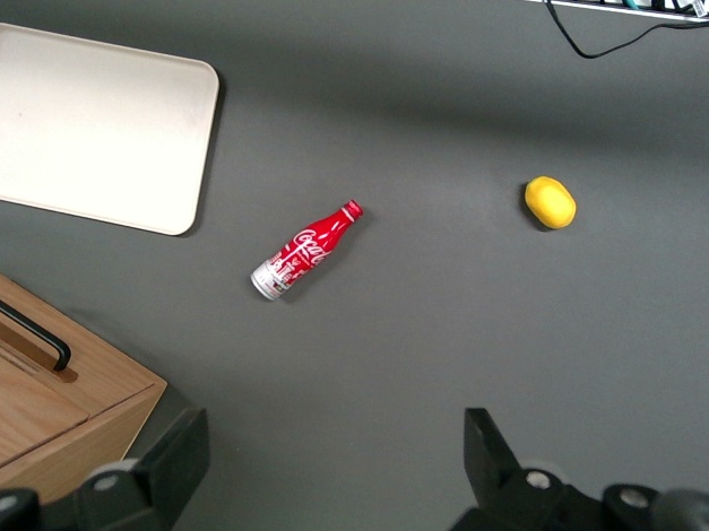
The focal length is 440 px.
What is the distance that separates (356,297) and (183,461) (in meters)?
0.559

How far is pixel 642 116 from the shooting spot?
0.647 m

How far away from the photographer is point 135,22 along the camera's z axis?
26.72 inches

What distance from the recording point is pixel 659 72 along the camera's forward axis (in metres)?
0.644

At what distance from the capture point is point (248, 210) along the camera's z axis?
2.240ft

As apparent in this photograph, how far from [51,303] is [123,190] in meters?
0.221

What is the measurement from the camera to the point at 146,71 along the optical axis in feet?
2.232

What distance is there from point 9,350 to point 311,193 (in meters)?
0.448

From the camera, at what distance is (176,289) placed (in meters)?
0.694

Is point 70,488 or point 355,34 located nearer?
point 70,488

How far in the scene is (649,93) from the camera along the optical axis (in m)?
0.645

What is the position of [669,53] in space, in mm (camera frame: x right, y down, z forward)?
(472, -318, 642)

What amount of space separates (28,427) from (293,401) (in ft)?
1.121

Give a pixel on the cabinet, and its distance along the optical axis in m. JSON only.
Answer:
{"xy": [61, 409], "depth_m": 0.510}

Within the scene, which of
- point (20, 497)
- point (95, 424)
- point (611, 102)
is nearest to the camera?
point (20, 497)

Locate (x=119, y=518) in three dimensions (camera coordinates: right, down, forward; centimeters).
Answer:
(-4.4, 4.8, 8.2)

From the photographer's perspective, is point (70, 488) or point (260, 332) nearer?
point (70, 488)

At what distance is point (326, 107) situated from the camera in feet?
2.200
